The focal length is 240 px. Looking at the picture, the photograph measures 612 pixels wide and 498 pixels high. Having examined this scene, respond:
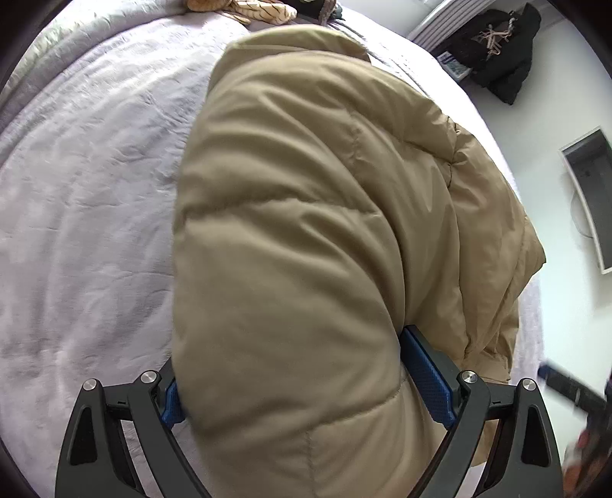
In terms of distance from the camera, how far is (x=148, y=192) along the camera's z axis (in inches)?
5.79

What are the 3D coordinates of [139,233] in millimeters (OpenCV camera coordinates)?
(-109, -19, 124)

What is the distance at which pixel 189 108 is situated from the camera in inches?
7.56

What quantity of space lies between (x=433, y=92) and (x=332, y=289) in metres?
0.804

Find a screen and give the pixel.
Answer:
(588, 191)

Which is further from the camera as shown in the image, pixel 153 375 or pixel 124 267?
pixel 124 267

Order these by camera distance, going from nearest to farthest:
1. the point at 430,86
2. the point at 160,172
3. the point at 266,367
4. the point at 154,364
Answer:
1. the point at 266,367
2. the point at 154,364
3. the point at 160,172
4. the point at 430,86

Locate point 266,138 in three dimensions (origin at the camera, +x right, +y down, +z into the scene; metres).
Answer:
(-0.014, -0.040, 0.068)

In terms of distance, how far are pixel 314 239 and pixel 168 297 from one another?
4.10 inches

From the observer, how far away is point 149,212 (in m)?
0.135

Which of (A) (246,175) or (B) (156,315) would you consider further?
(B) (156,315)

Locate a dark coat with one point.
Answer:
[500, 46]

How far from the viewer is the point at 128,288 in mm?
111

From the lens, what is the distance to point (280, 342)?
0.062 metres

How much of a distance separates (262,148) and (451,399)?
4.10 inches

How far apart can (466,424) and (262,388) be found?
6.1 cm

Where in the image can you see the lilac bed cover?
[95, 191]

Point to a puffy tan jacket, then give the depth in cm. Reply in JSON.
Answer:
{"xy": [306, 230], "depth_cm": 6.6}

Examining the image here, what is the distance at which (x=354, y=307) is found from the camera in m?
0.070

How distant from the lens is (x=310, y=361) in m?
0.063

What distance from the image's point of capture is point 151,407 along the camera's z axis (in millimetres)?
51
